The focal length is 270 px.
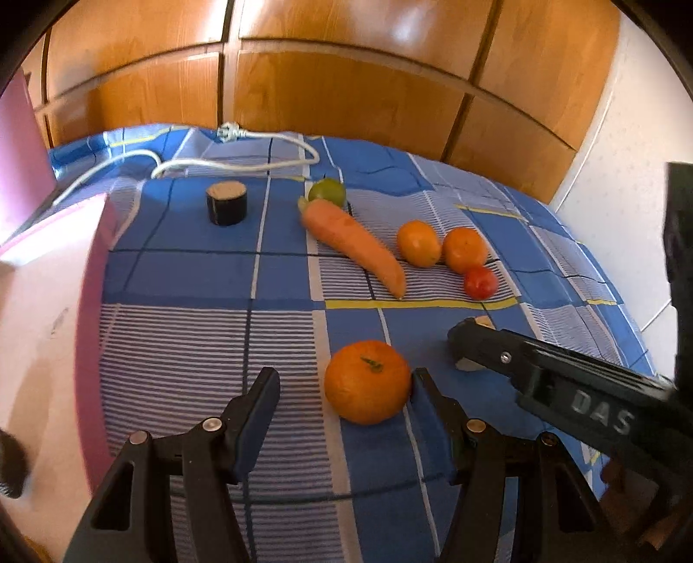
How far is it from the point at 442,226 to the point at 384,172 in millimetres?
106

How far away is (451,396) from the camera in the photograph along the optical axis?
0.444 feet

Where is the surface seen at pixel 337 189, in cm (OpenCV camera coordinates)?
(-0.6, -9.4, 21.1)

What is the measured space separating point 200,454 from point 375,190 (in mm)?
275

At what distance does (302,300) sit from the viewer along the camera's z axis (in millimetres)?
161

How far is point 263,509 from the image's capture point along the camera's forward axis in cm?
8.2

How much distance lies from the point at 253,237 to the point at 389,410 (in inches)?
6.05

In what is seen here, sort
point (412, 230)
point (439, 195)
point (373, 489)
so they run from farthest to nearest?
point (439, 195)
point (412, 230)
point (373, 489)

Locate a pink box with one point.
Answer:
(48, 325)

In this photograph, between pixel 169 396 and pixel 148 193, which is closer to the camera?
pixel 169 396

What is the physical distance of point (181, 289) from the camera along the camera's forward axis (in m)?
0.14

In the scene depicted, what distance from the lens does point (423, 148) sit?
1.309ft

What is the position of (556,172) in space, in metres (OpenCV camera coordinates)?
(0.523, -0.319, 0.444)

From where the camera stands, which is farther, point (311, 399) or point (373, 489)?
point (311, 399)

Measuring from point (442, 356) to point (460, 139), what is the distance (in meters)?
0.43

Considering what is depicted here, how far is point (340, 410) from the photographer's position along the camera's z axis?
0.11 meters

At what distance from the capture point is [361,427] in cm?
11.7

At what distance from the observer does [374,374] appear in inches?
4.12

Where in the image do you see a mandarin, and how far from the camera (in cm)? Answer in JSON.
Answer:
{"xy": [367, 381], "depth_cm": 10.3}
